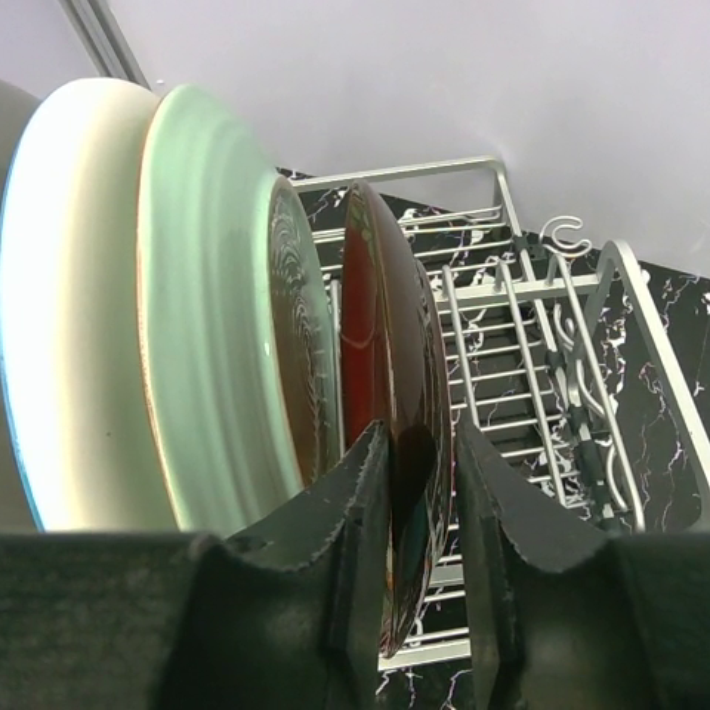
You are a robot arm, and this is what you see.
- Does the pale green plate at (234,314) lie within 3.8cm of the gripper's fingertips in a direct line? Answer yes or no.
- No
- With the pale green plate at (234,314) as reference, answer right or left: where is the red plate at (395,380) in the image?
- Right
